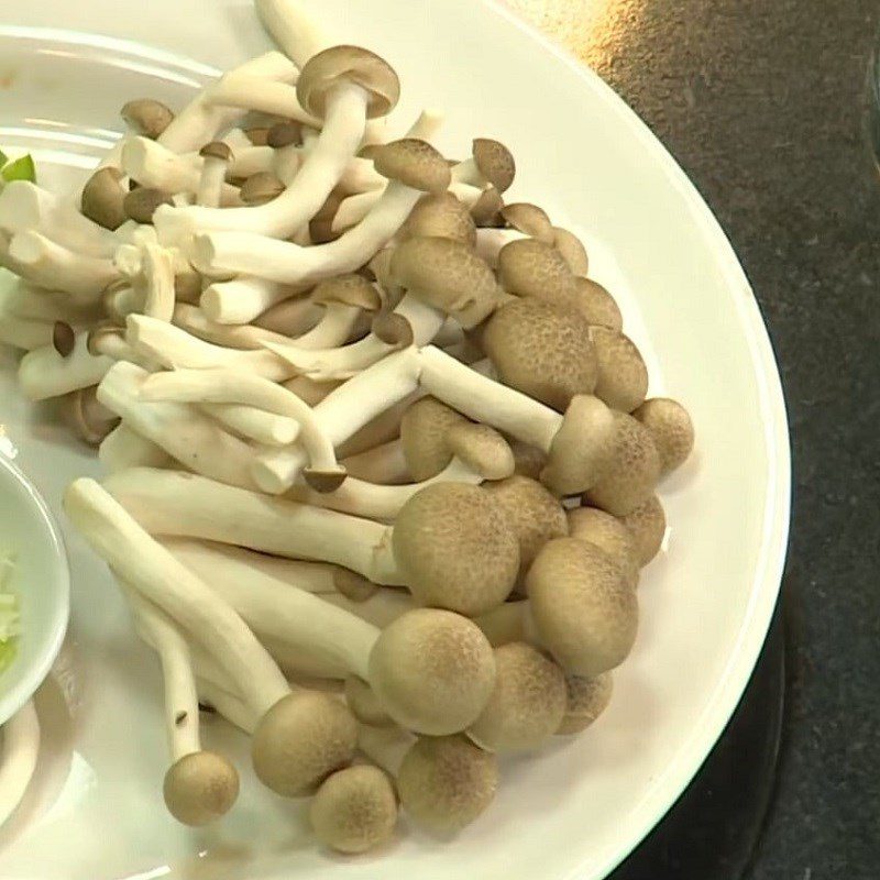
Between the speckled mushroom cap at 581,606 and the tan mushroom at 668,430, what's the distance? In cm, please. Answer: 5.8 cm
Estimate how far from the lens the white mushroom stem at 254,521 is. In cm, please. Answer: 32.7 cm
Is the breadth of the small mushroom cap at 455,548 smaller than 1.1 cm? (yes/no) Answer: No
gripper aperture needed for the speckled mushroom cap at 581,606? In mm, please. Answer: 22 mm
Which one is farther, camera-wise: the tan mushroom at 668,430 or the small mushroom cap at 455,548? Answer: The tan mushroom
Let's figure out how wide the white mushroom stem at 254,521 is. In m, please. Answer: 0.009 m
